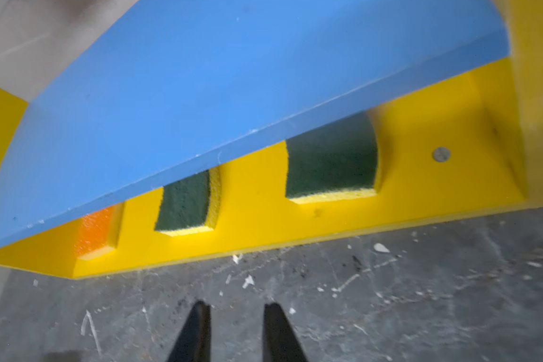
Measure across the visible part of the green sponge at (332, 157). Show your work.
True size ≈ 6.5 cm
Opposite edges: (288, 162), (378, 153)
Apparent size = √((378 - 288)² + (162 - 153)²) = 90 px
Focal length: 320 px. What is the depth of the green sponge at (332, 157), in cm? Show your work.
Distance from the camera = focal length · true size / apparent size = 320 · 6.5 / 90 = 23.1 cm
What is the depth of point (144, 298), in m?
0.342
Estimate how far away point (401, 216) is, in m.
0.201
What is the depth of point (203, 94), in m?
0.161
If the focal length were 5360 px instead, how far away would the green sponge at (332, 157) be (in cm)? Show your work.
Distance from the camera = focal length · true size / apparent size = 5360 · 6.5 / 90 = 387.1 cm
